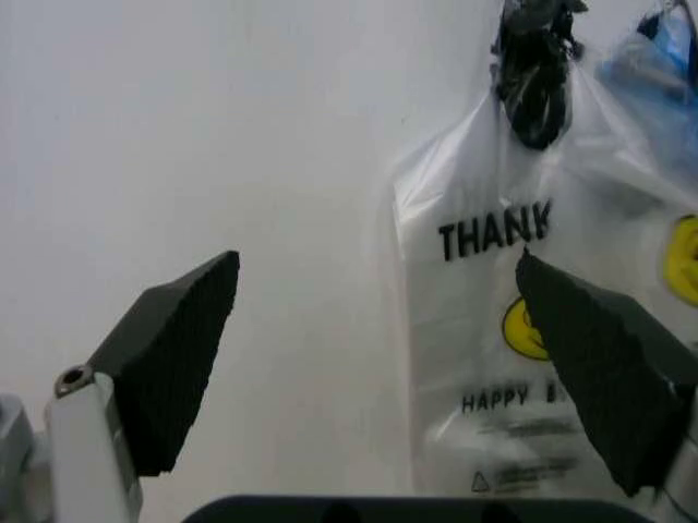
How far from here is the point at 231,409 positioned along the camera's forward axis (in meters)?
0.385

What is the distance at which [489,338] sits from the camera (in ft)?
1.282

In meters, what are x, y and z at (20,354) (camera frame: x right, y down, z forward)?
(-0.329, 0.069, 0.352)

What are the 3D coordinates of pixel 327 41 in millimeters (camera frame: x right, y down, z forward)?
(-20, -175, 372)

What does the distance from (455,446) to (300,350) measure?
0.614 ft

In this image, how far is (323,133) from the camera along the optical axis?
1.240 ft

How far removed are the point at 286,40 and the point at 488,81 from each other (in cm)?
22.5

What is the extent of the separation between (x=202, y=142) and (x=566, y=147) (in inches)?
15.27

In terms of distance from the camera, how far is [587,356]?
92 mm

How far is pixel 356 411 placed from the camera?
404 millimetres

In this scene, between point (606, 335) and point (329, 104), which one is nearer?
point (606, 335)

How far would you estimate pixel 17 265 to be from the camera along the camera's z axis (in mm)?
346

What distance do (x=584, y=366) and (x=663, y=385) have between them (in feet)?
0.074

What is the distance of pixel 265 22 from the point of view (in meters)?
0.361

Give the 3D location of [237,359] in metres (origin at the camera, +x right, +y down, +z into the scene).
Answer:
(-0.118, 0.078, 0.382)

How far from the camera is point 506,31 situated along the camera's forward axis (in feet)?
1.220

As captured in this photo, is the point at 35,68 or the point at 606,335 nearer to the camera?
the point at 606,335

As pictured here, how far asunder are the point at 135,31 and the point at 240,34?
0.330ft

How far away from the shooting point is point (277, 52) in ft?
1.199

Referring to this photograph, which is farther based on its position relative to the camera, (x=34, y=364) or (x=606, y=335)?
(x=34, y=364)

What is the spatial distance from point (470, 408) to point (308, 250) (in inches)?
8.71
